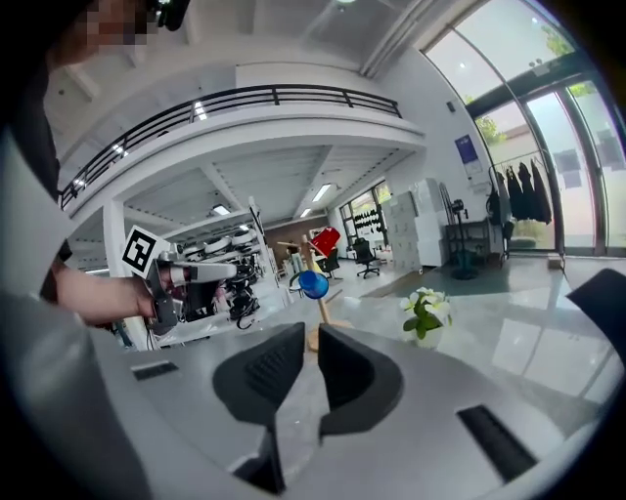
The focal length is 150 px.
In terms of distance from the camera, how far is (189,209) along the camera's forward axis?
2.85m

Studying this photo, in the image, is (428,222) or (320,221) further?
(320,221)

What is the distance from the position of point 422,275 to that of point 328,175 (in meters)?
3.19

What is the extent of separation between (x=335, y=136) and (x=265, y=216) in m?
3.75

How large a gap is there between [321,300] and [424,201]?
316.2 cm

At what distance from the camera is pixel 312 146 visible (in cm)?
226.6

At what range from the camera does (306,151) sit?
7.783 ft

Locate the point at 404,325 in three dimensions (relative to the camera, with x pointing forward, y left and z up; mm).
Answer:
(279, -197, -166)

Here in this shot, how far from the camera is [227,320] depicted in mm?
1623

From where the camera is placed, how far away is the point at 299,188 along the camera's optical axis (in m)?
3.97

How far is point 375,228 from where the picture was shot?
4835mm

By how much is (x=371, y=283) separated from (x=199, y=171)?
3.99 metres

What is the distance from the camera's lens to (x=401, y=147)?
7.434ft

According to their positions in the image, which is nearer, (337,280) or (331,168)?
(331,168)

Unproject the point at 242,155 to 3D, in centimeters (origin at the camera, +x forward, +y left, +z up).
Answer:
(193.2, 116.0, 150.1)

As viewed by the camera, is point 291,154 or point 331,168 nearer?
point 291,154

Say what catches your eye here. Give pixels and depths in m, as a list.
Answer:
- blue cup [314,284]: 0.331 m

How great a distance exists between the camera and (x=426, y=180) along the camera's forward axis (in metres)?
2.29
